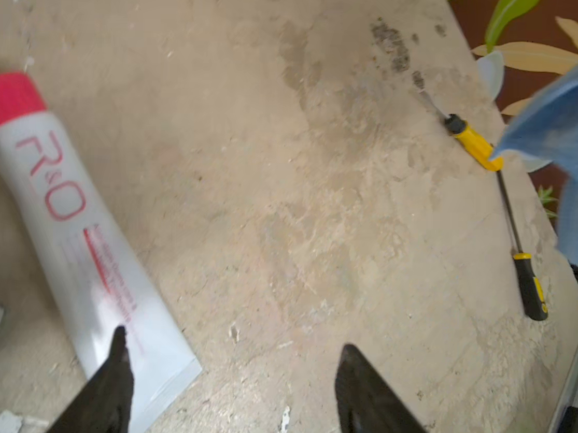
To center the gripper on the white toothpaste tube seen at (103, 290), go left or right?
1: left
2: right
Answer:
1: left
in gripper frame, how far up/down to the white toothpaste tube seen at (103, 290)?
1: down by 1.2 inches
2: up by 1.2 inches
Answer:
1: down by 1.2 inches
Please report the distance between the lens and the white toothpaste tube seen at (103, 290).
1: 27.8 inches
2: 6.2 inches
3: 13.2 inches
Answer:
2: 6.2 inches
